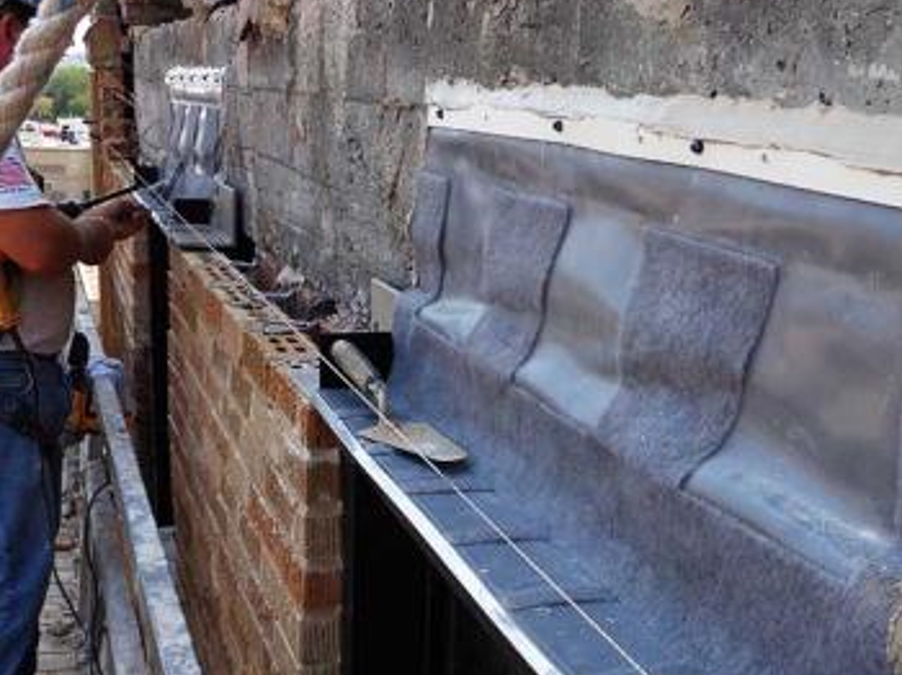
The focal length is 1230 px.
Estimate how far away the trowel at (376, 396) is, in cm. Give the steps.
Opposite edges: (332, 342), (461, 466)
Actual span ~ 28.0 cm
Span in pixels = sqrt((461 - 332)**2 + (466 - 342)**2) = 179 px
Depth = focal length * actual span / span in pixels = 1230 * 28.0 / 179 = 192.4 cm
